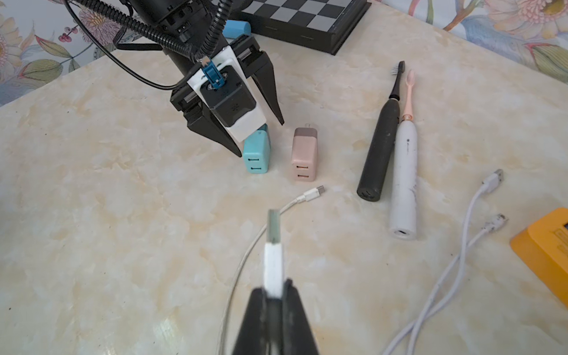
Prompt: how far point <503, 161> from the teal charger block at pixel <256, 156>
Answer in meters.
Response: My estimate is 0.278 meters.

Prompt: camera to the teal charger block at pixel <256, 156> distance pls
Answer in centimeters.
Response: Looks like 33.0 centimeters.

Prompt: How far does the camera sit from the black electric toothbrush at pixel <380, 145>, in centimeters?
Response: Depth: 33.7 centimeters.

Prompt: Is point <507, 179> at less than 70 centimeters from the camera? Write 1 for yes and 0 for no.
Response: 1

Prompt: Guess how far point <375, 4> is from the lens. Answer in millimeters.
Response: It's about 517 millimeters away.

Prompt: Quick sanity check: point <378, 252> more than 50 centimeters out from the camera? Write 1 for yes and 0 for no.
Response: 0

